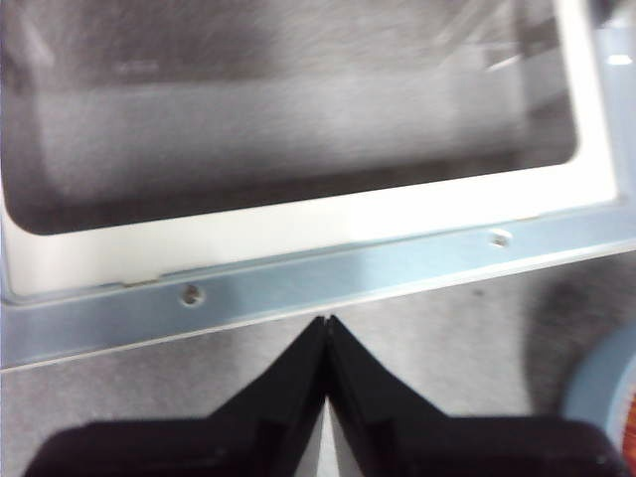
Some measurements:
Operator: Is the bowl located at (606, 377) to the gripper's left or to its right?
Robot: right
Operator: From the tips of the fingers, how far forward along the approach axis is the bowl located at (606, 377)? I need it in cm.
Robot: 5.7
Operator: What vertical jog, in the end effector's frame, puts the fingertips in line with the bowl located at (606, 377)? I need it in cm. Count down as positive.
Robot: 5.3
